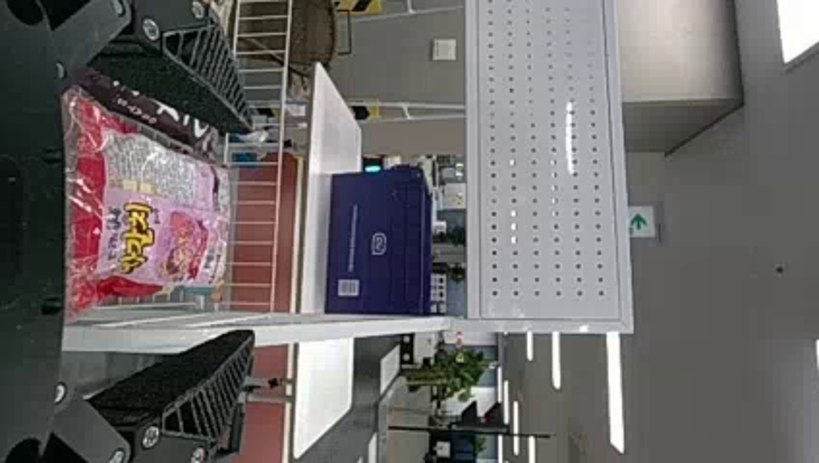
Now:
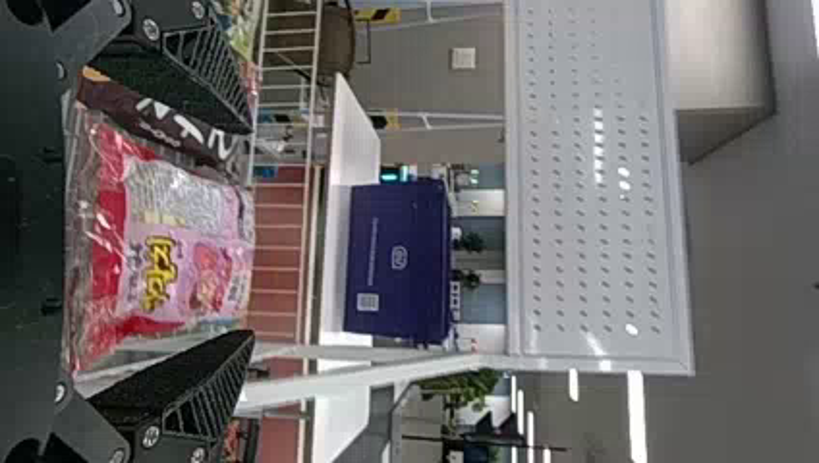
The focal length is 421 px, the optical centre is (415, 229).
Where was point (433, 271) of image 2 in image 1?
[412, 256]
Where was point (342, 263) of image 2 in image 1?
[323, 249]
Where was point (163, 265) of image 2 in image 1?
[140, 229]
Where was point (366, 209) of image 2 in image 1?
[346, 196]
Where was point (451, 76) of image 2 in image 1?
[431, 67]
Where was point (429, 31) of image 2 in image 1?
[410, 22]
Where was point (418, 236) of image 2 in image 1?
[397, 223]
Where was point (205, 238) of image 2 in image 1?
[181, 208]
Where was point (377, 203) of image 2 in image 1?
[357, 191]
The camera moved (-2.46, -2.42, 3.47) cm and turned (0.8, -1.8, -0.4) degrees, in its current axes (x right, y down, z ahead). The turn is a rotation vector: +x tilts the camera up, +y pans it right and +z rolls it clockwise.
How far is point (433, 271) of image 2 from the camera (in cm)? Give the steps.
Same point in image 1: (412, 256)
Lens distortion: small
Corrected for the turn = (412, 256) rotated by (-0.8, 1.8, 0.4) degrees = (425, 262)
Disparity in y = 262 - 271 = -9 px, too small to triangulate
Depth by eye ≈ 133.7 cm
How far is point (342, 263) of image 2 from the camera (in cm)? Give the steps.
Same point in image 1: (323, 249)
Lens distortion: small
Corrected for the turn = (323, 249) rotated by (-0.8, 1.8, 0.4) degrees = (337, 254)
Disparity in y = 254 - 263 = -9 px, too small to triangulate
Depth by eye ≈ 137.7 cm
